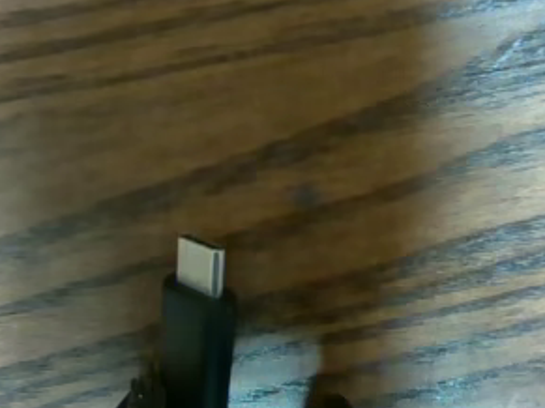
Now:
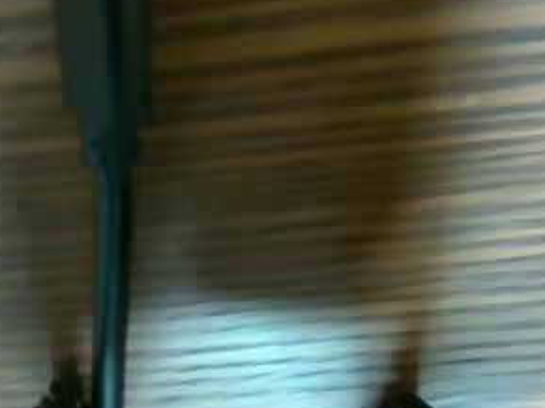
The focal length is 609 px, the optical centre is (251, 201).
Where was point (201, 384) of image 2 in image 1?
out of view
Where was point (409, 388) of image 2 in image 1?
on the gripper
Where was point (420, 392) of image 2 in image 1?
on the gripper
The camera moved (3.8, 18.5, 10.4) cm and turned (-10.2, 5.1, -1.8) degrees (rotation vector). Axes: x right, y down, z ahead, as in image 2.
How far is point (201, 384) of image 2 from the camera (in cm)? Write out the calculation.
Same point in image 1: out of view, so can't triangulate
Estimated depth ≈ 9.4 cm
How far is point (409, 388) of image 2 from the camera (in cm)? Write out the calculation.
Same point in image 1: it moves with the camera, so can't triangulate
Estimated depth ≈ 9.4 cm
